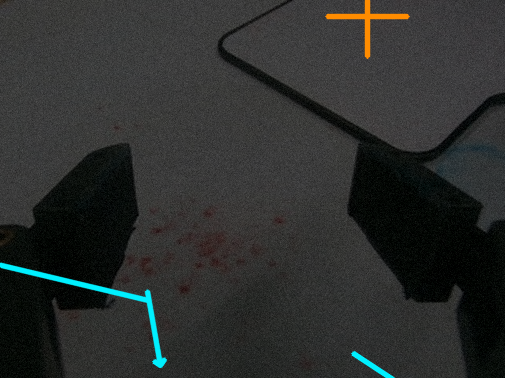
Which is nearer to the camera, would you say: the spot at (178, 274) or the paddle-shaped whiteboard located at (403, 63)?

spot at (178, 274)

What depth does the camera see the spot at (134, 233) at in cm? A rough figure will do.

15

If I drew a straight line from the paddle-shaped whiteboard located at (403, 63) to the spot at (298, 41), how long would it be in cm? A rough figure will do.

7

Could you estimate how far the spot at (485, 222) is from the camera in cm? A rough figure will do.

15

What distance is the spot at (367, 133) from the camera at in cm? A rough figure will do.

18

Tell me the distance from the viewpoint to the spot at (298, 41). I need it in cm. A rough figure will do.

23

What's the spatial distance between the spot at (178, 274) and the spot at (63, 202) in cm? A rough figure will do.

8

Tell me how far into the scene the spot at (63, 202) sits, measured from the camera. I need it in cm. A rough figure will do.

7

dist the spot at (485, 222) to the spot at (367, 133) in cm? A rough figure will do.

7

